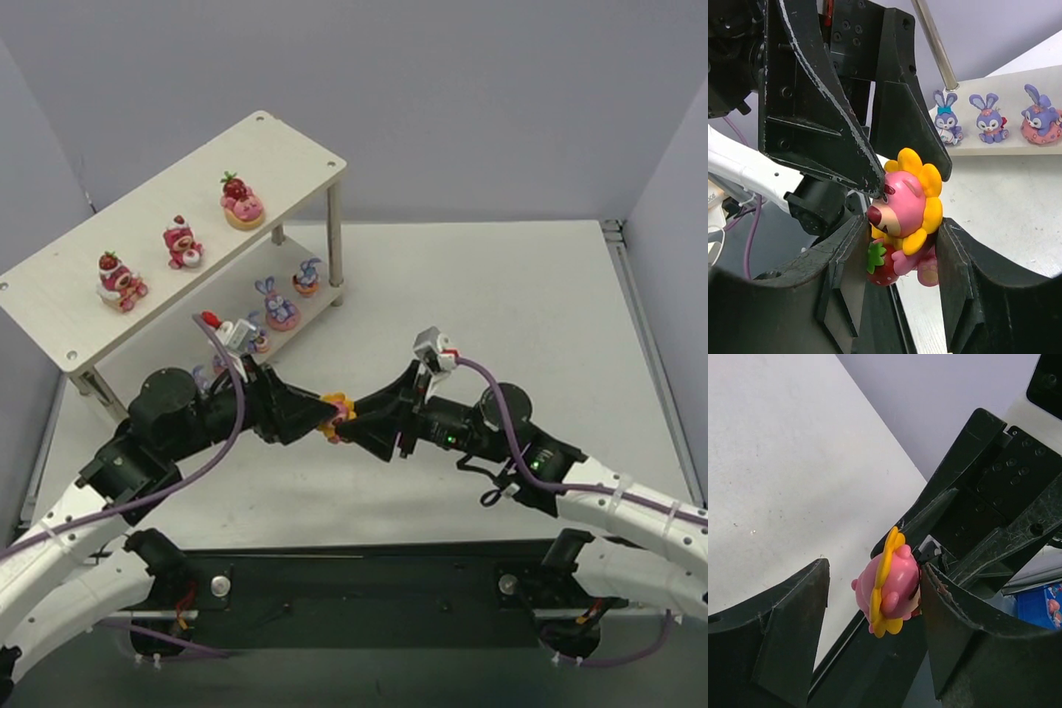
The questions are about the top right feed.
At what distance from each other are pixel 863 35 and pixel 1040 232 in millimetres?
332

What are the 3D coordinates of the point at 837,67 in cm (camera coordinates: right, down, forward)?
(-3.1, -7.1, 19.0)

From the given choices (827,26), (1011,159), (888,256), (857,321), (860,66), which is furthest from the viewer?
(1011,159)

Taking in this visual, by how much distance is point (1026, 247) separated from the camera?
0.370 meters

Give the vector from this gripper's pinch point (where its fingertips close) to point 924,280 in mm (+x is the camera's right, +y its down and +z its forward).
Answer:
(14, 37, 4)

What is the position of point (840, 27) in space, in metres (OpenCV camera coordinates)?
(-0.027, -0.094, 0.183)

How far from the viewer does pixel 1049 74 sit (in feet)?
1.560

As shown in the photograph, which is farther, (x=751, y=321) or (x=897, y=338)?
(x=897, y=338)

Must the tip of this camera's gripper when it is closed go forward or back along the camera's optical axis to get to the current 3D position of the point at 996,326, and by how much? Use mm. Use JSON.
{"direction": "back", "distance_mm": 96}

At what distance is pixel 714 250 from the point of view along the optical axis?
2.387 feet

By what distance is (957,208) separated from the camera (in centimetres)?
46.9

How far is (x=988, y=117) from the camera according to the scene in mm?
401

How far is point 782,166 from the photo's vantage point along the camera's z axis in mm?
458

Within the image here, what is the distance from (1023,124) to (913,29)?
258 millimetres

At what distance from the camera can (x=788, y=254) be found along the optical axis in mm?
600

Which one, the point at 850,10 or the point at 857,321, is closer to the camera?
the point at 857,321

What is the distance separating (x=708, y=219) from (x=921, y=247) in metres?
0.869

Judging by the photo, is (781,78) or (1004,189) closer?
(781,78)

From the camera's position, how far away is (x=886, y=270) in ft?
0.464

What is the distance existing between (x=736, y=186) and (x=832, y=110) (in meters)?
0.681

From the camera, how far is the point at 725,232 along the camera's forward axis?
765 mm

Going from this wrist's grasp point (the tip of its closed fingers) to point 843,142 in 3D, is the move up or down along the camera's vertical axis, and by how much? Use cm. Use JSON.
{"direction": "up", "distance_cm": 3.5}

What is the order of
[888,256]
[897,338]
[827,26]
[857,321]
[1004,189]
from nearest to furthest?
[857,321]
[888,256]
[827,26]
[897,338]
[1004,189]

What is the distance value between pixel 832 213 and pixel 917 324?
7.83 inches

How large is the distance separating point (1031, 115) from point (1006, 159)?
0.133 m

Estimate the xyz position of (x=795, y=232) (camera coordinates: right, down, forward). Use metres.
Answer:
(-0.192, 0.120, 0.636)

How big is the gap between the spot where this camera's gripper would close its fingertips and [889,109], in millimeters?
81
